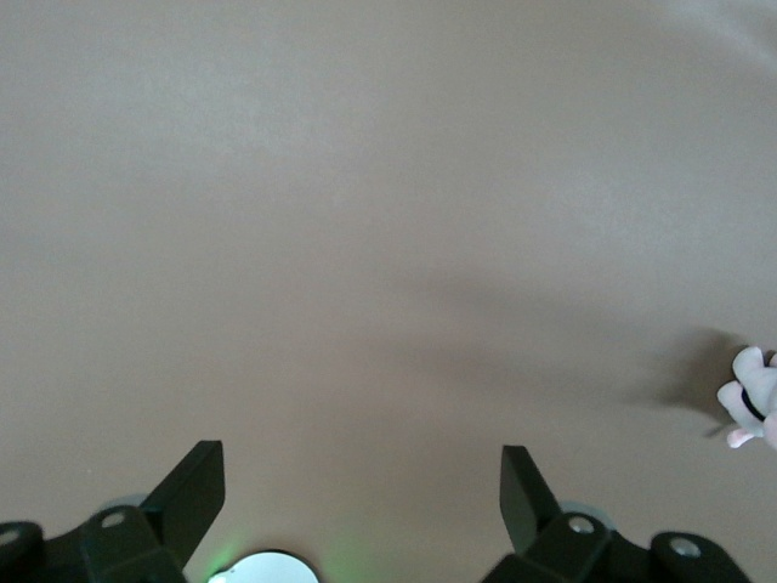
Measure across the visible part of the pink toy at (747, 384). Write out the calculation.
Real size ≈ 12.3 cm
Opposite edges: (747, 347), (747, 440)
Size in the image = 440 - 347 = 93 px
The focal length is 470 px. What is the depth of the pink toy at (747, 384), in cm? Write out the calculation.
Distance from the camera = focal length · real size / size in the image = 470 · 12.3 / 93 = 62.2 cm
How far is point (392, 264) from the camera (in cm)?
59.7
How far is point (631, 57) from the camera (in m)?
0.55
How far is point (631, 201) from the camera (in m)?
0.59
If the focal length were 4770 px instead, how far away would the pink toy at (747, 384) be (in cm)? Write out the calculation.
Distance from the camera = focal length · real size / size in the image = 4770 · 12.3 / 93 = 630.9 cm
